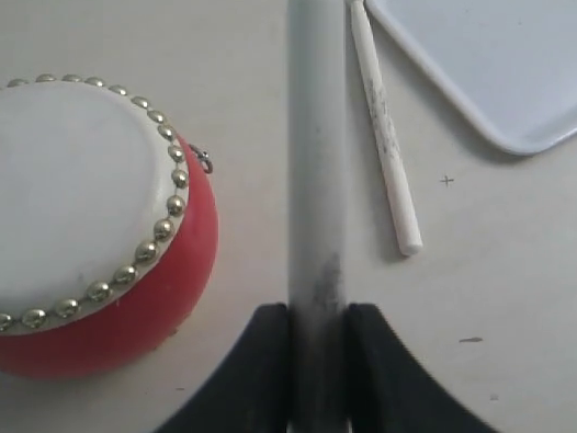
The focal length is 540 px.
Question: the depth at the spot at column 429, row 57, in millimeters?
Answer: 405 mm

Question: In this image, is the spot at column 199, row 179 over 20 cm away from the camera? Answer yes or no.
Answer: yes

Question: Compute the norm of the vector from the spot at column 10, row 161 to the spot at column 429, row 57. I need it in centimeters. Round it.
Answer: 30 cm

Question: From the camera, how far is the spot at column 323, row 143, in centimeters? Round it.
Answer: 12 cm

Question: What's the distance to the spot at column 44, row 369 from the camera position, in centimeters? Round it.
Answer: 24 cm

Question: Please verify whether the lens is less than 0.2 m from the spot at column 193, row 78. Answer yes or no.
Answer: no

